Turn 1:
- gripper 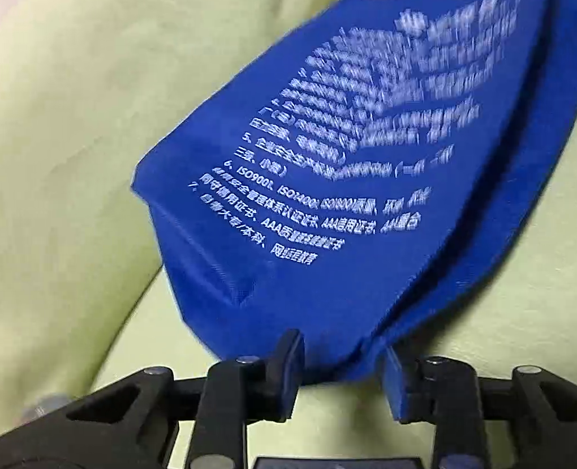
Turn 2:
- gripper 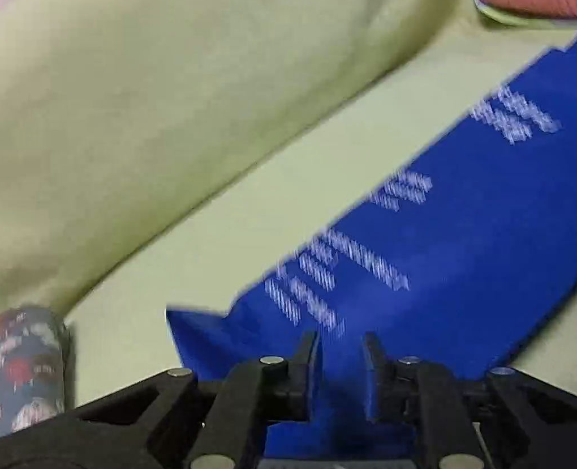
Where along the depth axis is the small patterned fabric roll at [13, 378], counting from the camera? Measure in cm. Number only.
32.0
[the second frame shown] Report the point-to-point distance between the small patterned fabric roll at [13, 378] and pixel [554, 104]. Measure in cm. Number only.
52.4
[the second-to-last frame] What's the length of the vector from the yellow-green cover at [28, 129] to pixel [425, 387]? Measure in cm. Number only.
55.0
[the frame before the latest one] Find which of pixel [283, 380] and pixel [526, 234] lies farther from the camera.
pixel [526, 234]
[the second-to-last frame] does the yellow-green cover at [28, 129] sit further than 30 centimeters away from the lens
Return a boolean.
true
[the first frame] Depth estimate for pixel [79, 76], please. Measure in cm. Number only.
48.1
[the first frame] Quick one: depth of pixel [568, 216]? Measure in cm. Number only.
16.4
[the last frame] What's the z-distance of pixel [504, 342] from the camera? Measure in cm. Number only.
19.2
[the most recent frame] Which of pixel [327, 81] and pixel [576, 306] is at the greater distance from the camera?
pixel [327, 81]
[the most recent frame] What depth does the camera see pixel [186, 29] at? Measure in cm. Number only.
49.0
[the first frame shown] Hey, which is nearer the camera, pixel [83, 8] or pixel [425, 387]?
pixel [425, 387]
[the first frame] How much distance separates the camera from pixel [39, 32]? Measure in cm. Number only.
45.2
